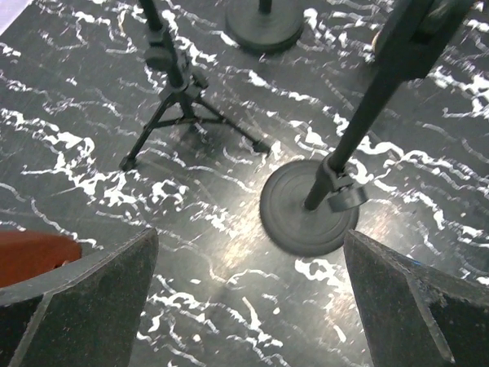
In this photo, with respect to the black round-based microphone stand at (306, 227), does the black tripod stand at (187, 83) appear left or right?
Answer:
left
To place the black tripod stand at (187, 83) at the black round-based microphone stand at (306, 227), would a person move it down or up in the picture?
Answer:
down
